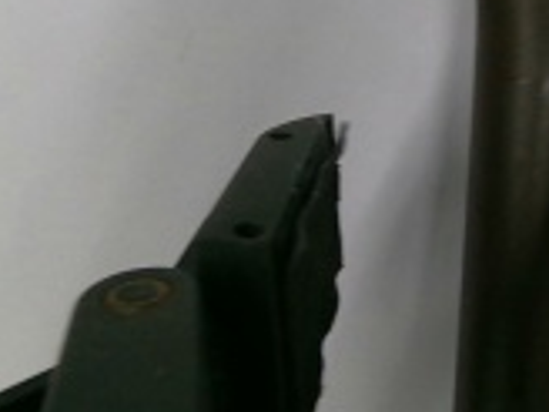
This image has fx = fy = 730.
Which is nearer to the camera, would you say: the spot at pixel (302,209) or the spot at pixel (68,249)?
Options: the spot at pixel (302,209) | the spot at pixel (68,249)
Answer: the spot at pixel (302,209)
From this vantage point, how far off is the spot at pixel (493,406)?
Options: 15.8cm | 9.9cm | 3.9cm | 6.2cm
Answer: 9.9cm
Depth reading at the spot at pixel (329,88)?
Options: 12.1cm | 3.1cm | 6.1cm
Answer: 12.1cm
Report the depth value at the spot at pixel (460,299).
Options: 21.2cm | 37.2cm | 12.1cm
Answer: 12.1cm
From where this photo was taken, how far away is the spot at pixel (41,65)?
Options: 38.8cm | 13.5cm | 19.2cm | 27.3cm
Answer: 13.5cm
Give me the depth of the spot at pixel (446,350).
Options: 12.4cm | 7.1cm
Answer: 12.4cm
